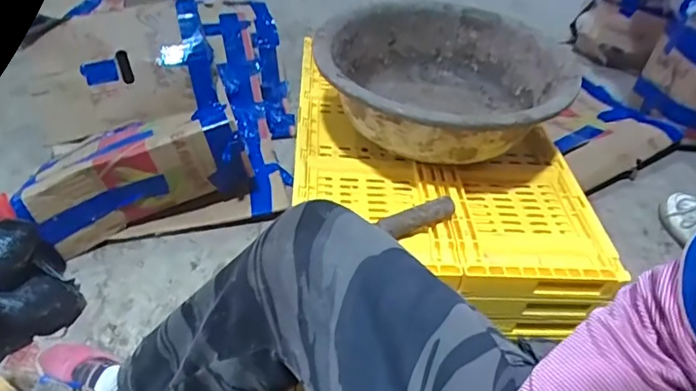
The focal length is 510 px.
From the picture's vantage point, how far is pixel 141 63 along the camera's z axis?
104.1 cm

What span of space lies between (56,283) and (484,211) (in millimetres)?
663

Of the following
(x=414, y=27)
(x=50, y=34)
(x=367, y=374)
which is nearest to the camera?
(x=367, y=374)

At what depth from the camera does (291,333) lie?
420mm

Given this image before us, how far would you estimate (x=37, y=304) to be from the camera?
76.0 centimetres

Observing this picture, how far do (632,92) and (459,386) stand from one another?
1.307m

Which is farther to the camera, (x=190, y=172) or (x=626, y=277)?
(x=190, y=172)

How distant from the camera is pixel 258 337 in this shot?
46.2 centimetres

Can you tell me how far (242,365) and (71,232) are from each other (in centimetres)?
56.7

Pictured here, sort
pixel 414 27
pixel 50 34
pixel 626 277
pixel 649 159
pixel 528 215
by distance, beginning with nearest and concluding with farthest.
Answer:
pixel 626 277 → pixel 528 215 → pixel 414 27 → pixel 50 34 → pixel 649 159

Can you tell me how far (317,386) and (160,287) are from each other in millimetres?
553

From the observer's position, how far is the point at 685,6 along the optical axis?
1400 millimetres

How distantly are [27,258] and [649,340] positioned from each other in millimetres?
823

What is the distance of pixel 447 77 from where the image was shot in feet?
2.736

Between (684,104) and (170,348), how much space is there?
1.327 meters

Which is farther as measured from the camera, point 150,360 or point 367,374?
point 150,360

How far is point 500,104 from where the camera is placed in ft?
2.600

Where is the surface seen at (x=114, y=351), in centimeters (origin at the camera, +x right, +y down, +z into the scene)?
(-36.0, 24.0, 78.4)

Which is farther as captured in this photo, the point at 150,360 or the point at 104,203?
the point at 104,203

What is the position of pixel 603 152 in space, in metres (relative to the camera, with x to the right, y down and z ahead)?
(0.600, -0.101, 1.196)

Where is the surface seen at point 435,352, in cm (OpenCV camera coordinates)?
(6.5, 11.8, 38.1)

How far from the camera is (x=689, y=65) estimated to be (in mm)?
1294

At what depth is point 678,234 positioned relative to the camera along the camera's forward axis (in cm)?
104.5
